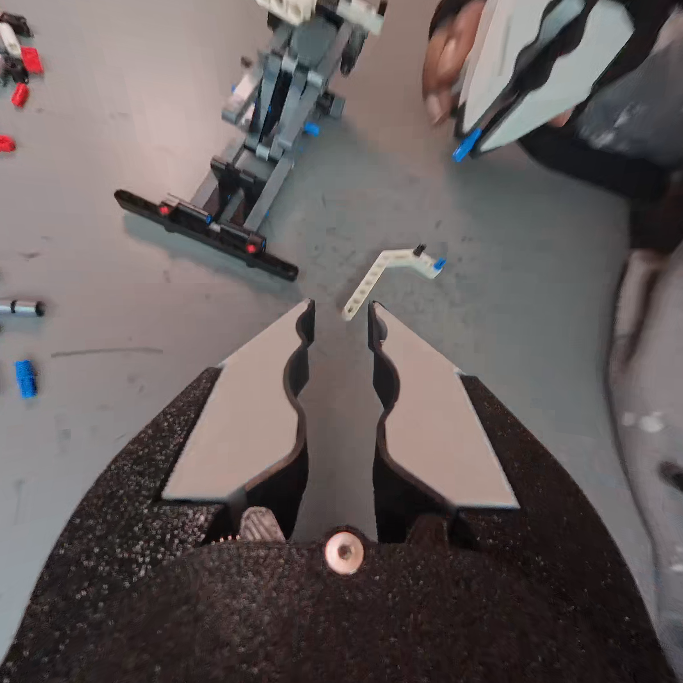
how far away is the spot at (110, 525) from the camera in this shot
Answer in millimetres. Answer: ~59 millimeters.
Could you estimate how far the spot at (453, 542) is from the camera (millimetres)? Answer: ~64 millimeters.
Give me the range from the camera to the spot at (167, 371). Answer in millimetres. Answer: ~161 millimeters.
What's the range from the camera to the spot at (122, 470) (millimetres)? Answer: ~68 millimeters.
